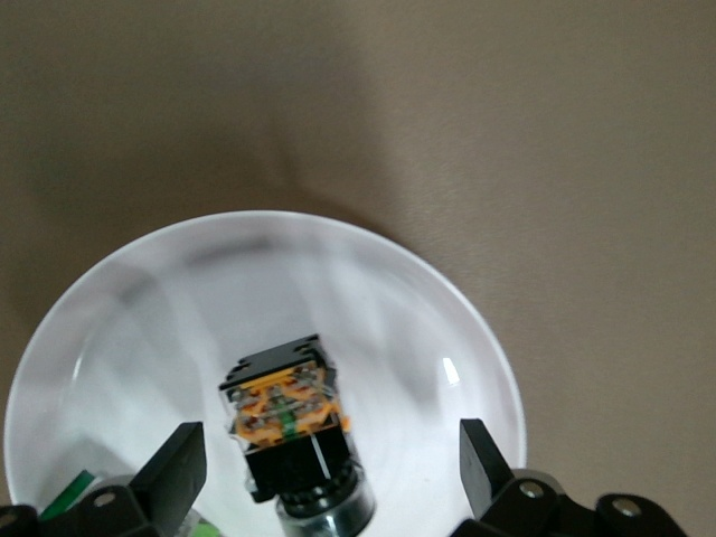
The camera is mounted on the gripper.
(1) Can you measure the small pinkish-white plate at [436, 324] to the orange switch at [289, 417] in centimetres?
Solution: It comes to 6.3 centimeters.
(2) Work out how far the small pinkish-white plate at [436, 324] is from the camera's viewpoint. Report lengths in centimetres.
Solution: The camera is 16.3 centimeters from the small pinkish-white plate at [436, 324].
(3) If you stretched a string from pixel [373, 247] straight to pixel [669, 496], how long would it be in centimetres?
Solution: Close to 17.2 centimeters.
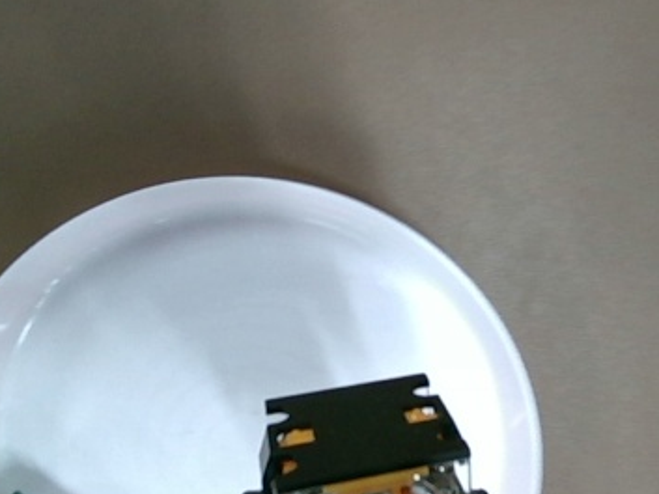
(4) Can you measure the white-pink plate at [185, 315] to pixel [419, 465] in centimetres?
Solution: It comes to 12.4 centimeters.
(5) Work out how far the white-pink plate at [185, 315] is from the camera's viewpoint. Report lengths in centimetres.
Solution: The camera is 23.4 centimeters from the white-pink plate at [185, 315].
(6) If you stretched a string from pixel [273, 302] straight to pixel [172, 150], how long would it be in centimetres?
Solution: Close to 5.7 centimeters.
